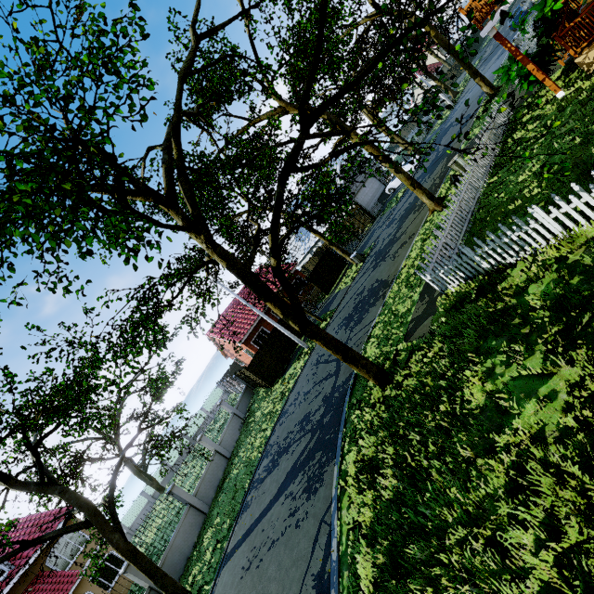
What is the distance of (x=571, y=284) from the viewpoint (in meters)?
5.46

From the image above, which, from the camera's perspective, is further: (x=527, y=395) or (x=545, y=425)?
(x=527, y=395)

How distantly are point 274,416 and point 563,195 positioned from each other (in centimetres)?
1558

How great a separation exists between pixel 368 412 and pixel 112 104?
30.5ft

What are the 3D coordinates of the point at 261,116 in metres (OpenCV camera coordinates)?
(-1.98, -9.99, 16.44)

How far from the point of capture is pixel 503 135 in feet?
44.5

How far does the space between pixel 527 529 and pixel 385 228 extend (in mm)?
22331

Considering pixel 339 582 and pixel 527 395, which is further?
pixel 339 582

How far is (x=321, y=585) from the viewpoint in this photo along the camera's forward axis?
6363mm

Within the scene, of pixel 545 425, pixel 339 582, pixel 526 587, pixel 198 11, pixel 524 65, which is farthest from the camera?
pixel 524 65

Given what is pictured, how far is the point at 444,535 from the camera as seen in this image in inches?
179

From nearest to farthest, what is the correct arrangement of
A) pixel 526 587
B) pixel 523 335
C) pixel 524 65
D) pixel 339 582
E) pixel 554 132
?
pixel 526 587
pixel 523 335
pixel 339 582
pixel 554 132
pixel 524 65

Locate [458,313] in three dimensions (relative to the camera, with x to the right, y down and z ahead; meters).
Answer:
(4.25, 0.43, 7.85)

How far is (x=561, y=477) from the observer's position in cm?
380

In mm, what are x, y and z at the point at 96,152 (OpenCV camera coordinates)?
(-3370, -2432, 5004)

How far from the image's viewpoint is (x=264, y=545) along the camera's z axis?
929cm

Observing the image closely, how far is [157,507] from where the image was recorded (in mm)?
32844

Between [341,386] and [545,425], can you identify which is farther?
[341,386]

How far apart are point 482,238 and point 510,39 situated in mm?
36277

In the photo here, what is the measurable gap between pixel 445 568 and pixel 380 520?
190 cm

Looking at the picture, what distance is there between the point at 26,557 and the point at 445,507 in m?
26.0

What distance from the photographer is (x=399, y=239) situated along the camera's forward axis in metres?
18.3

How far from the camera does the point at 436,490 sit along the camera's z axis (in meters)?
4.95
